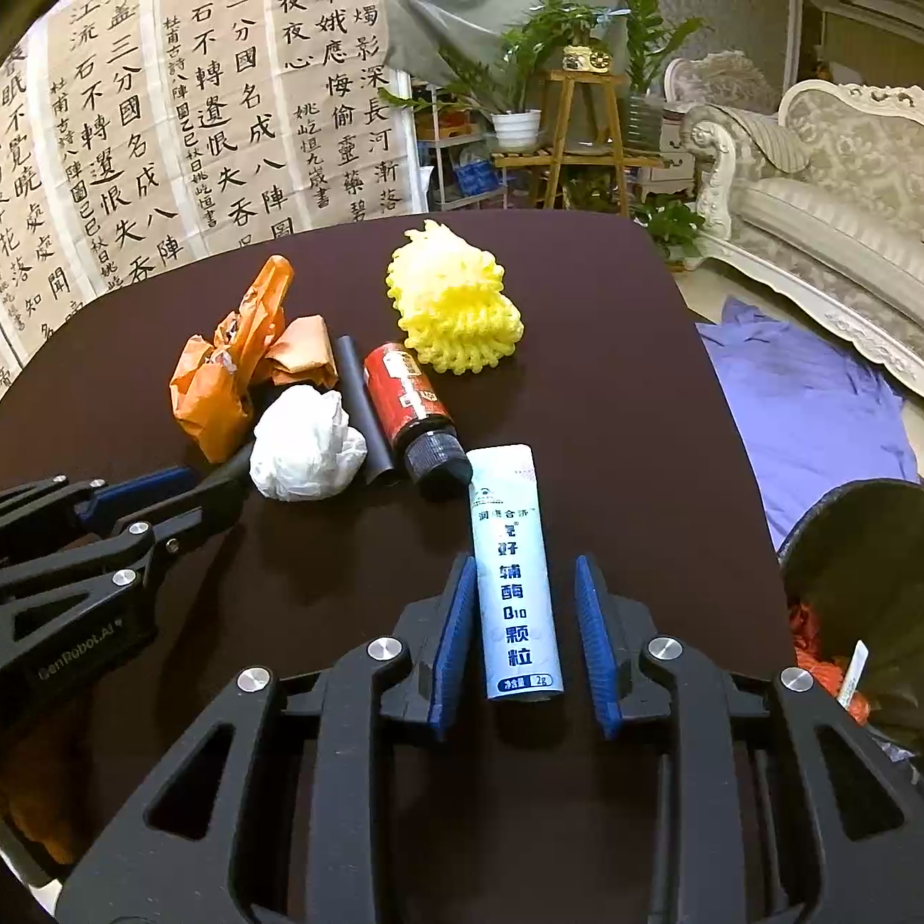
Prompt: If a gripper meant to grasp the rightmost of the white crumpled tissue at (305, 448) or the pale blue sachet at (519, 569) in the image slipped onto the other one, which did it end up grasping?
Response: the white crumpled tissue

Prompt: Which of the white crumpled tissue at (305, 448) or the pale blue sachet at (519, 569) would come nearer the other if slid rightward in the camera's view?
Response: the white crumpled tissue

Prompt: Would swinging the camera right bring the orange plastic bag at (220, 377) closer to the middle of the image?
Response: no

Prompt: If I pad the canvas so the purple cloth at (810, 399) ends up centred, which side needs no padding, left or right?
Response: left

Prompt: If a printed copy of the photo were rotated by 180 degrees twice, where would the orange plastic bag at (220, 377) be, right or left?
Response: left

